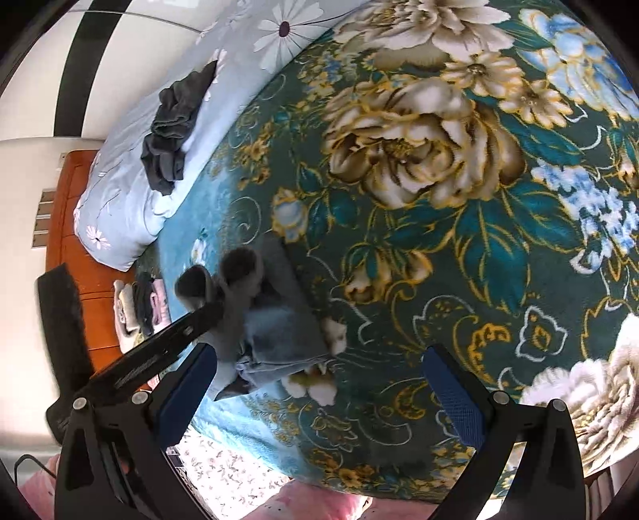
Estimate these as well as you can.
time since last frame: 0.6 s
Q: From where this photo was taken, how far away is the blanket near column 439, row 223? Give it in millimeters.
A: 205 millimetres
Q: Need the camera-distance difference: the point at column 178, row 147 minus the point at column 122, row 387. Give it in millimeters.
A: 381 millimetres
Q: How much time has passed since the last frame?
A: 0.6 s
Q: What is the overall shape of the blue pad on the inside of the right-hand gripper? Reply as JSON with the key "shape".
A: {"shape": "rectangular"}
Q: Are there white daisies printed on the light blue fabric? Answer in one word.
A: Yes
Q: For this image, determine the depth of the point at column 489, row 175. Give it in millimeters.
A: 169 millimetres
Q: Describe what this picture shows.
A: Two black grippers reach over a bed with a dark green and teal floral cover, with grey clothing lying on it and a light blue daisy-print fabric nearby.
